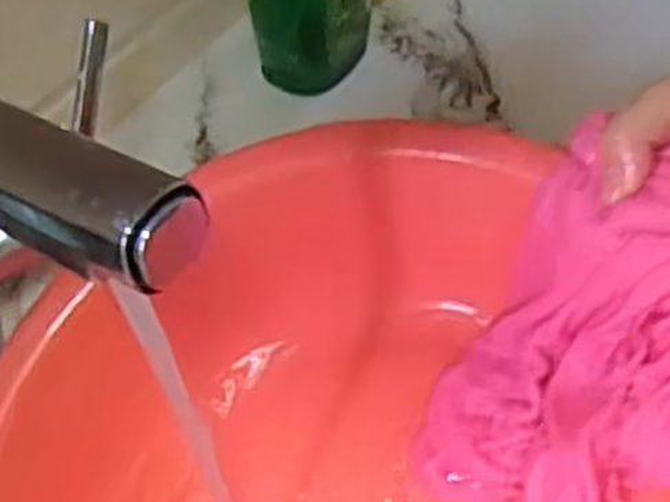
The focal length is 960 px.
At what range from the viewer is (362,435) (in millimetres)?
537

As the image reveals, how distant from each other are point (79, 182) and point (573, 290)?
23.9 centimetres

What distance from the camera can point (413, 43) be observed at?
0.660 meters

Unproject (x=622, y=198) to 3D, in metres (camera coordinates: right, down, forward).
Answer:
(0.124, -0.022, 0.406)

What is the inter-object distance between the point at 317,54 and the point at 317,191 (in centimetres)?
14.8

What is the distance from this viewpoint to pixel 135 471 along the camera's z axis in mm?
516

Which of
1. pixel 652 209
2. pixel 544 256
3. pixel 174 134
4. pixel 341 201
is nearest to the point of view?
pixel 652 209

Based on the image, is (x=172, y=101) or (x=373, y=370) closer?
(x=373, y=370)

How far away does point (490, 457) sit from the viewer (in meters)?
0.474

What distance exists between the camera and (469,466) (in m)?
0.480

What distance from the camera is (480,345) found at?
49.1 centimetres

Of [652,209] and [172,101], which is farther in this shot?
[172,101]

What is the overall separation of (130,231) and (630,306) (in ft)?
0.779

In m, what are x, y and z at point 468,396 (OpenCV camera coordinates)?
(0.067, 0.073, 0.488)

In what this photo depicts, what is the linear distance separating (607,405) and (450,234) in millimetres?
117

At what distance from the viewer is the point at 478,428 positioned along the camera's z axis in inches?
18.90

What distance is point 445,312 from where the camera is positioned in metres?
0.521

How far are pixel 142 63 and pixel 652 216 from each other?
347 mm

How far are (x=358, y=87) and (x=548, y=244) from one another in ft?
0.763

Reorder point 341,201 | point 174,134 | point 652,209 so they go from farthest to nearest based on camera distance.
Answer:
point 174,134, point 341,201, point 652,209

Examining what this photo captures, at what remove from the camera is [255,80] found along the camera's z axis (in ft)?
2.151

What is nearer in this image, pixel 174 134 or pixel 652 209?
pixel 652 209

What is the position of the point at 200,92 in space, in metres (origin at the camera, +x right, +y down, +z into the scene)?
(-0.088, -0.104, 0.635)
